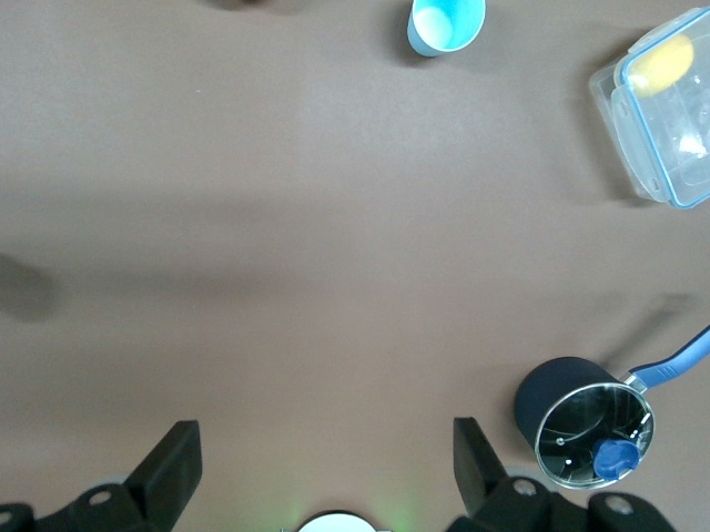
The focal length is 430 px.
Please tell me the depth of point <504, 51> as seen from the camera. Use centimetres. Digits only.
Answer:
53.2
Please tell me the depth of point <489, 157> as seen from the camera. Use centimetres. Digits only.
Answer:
56.7
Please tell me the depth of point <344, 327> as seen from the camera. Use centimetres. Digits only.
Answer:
61.6
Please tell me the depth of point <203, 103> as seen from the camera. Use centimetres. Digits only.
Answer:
52.3
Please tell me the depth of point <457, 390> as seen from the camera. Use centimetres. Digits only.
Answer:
65.8
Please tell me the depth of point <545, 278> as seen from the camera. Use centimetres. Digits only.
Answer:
61.8
